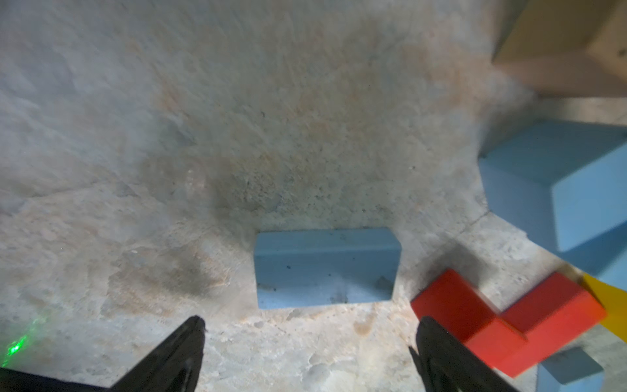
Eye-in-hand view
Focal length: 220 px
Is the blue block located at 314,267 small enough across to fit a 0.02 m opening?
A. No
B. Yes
A. No
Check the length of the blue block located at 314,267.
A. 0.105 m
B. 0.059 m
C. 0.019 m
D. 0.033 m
B. 0.059 m
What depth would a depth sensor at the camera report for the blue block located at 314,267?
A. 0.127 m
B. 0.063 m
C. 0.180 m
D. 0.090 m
D. 0.090 m
